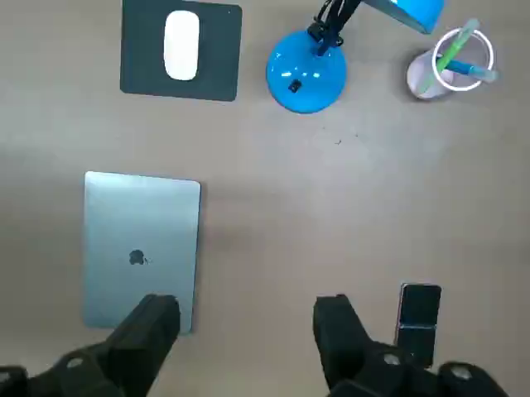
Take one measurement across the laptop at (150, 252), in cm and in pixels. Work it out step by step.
Real size ≈ 21.0 cm
Opposite edges: (85, 248), (195, 256)
Size in the image = √((195 − 85)² + (256 − 248)²) = 110 px
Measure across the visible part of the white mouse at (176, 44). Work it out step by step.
Real size ≈ 5.6 cm
Opposite edges: (164, 44), (197, 45)
Size in the image = √((197 − 164)² + (45 − 44)²) = 33 px
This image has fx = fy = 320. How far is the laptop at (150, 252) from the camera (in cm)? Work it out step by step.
Distance from the camera = focal length × real size / size in the image = 320 × 21.0 / 110 = 61.1 cm
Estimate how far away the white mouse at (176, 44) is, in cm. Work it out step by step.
Distance from the camera = focal length × real size / size in the image = 320 × 5.6 / 33 = 54.3 cm
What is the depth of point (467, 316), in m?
0.612
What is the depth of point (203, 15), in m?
0.546
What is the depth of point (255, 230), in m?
0.593
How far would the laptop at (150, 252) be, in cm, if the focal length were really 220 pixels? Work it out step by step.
Distance from the camera = focal length × real size / size in the image = 220 × 21.0 / 110 = 42.0 cm
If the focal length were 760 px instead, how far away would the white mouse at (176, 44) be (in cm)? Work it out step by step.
Distance from the camera = focal length × real size / size in the image = 760 × 5.6 / 33 = 129.0 cm
